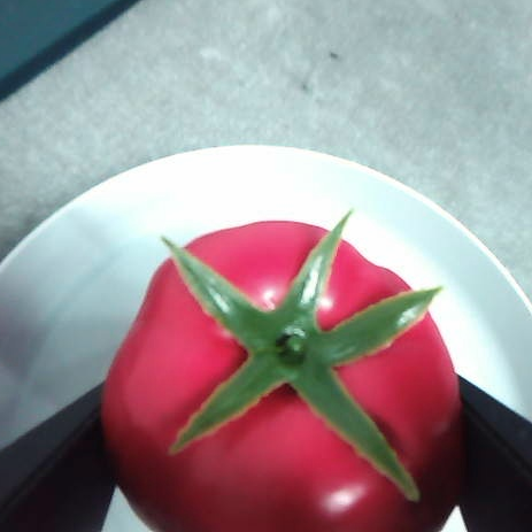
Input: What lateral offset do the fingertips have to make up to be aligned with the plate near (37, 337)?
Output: 7.3 centimeters to the left to line up with the plate near (37, 337).
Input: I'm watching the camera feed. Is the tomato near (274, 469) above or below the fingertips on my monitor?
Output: The tomato near (274, 469) appears below the fingertips in the picture.
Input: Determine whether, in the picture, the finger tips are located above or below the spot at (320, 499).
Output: In the picture, the finger tips are above the spot at (320, 499).
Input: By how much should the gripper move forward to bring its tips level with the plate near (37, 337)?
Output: Roughly 3.1 centimeters ahead of the tips.
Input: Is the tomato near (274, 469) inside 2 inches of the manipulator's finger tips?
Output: yes
